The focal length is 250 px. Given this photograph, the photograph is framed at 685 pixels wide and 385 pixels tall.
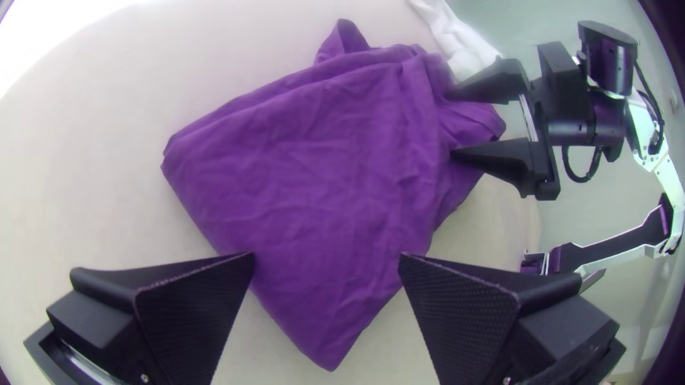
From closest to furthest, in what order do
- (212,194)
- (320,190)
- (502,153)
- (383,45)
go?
(212,194), (320,190), (502,153), (383,45)

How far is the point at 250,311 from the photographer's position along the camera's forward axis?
0.145 meters

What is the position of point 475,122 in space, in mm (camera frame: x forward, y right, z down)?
(199, 146, -73)

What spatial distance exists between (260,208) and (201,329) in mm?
65

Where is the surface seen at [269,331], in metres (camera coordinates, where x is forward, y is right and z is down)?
(0.148, -0.038, 0.092)

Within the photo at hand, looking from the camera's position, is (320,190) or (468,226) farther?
(468,226)

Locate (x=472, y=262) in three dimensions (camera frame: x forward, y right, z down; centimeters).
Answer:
(27.7, 19.6, 8.6)

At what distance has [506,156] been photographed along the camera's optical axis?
0.525 feet

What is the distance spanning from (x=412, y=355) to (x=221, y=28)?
14.30 inches

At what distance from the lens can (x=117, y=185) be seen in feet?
0.383

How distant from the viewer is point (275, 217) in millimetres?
118

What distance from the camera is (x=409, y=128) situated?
0.583 ft

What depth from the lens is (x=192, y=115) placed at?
0.488 ft

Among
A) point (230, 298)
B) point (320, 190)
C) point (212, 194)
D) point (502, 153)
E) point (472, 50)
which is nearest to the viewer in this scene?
point (230, 298)

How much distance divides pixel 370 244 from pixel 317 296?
4.3cm

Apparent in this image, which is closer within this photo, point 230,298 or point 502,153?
point 230,298

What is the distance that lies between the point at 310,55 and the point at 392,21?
204 mm

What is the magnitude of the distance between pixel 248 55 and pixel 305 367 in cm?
25.4

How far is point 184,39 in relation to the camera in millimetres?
150

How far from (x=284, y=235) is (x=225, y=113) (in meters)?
0.075

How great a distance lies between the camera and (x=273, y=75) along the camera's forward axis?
0.185 metres

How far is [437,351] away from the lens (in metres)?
0.070
